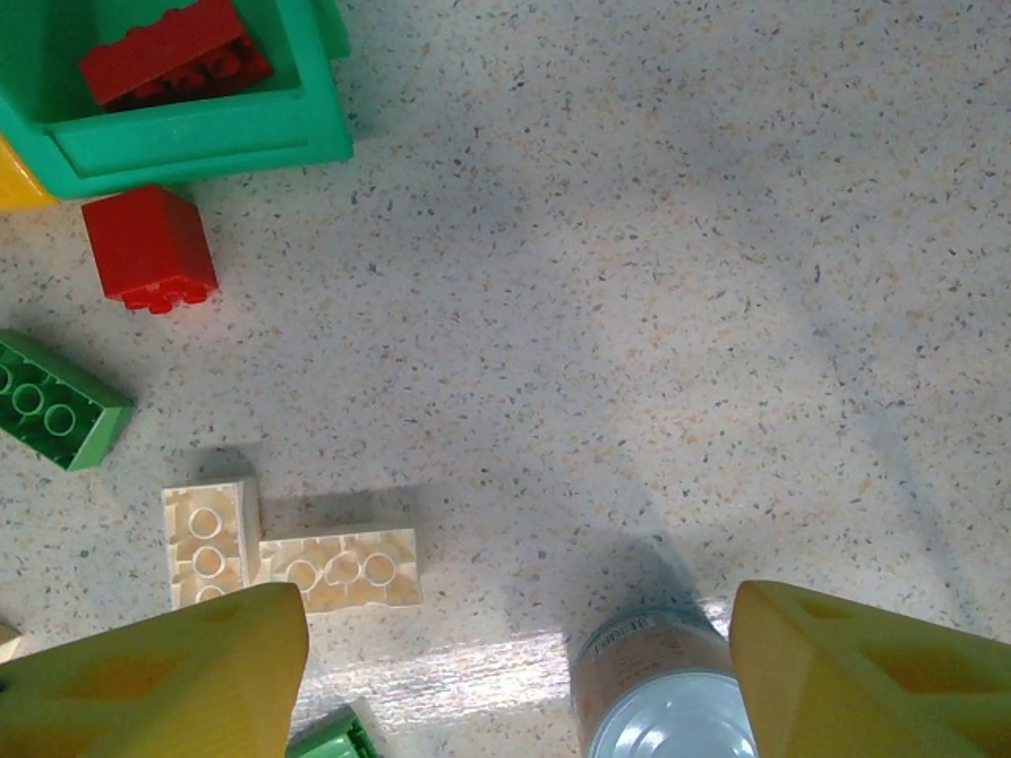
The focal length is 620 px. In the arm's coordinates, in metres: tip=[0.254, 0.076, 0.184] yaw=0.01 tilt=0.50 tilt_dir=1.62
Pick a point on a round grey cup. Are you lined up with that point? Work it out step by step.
Round grey cup: pixel (664, 711)
Going straight down, the gripper lands at: (524, 480)
Gap right in the image ≈ 0.045 m
Gap up in the image ≈ -0.070 m
Image right, in the arm's axes = (cos(yaw), sin(yaw)) = (cos(0.01), sin(0.01)) = (1.000, 0.010)
Image up, in the arm's axes = (-sin(yaw), cos(yaw)) = (-0.010, 1.000)
Move = gap right * image right + gap up * image up = 0.045 * (1.000, 0.010) + (-0.070) * (-0.010, 1.000) = (0.046, -0.070) m
New position = tip + move = (0.254, 0.076) + (0.046, -0.070) = (0.300, 0.006) m
Length of the move = sqrt(0.046^2 + (-0.070)^2) = 0.084 m
Lined up (within 0.02 m)? 0.084 >= 0.02, so no
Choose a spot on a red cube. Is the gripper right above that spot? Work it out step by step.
Red cube: pixel (150, 248)
Going straight down, the gripper lands at: (524, 480)
Gap right in the image ≈ -0.145 m
Gap up in the image ≈ 0.096 m
Image right, in the arm's axes = (cos(yaw), sin(yaw)) = (cos(0.01), sin(0.01)) = (1.000, 0.010)
Image up, in the arm's axes = (-sin(yaw), cos(yaw)) = (-0.010, 1.000)
Move = gap right * image right + gap up * image up = -0.145 * (1.000, 0.010) + 0.096 * (-0.010, 1.000) = (-0.146, 0.095) m
New position = tip + move = (0.254, 0.076) + (-0.146, 0.095) = (0.108, 0.171) m
Length of the move = sqrt((-0.146)^2 + 0.095^2) = 0.174 m
Lined up (within 0.02 m)? 0.174 >= 0.02, so no
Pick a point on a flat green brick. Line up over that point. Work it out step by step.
Flat green brick: pixel (60, 403)
Going straight down, the gripper lands at: (524, 480)
Gap right in the image ≈ -0.193 m
Gap up in the image ≈ 0.037 m
Image right, in the arm's axes = (cos(yaw), sin(yaw)) = (cos(0.01), sin(0.01)) = (1.000, 0.010)
Image up, in the arm's axes = (-sin(yaw), cos(yaw)) = (-0.010, 1.000)
Move = gap right * image right + gap up * image up = -0.193 * (1.000, 0.010) + 0.037 * (-0.010, 1.000) = (-0.193, 0.035) m
New position = tip + move = (0.254, 0.076) + (-0.193, 0.035) = (0.061, 0.111) m
Length of the move = sqrt((-0.193)^2 + 0.035^2) = 0.196 m
Already lined up (within 0.02 m)? 0.196 >= 0.02, so no
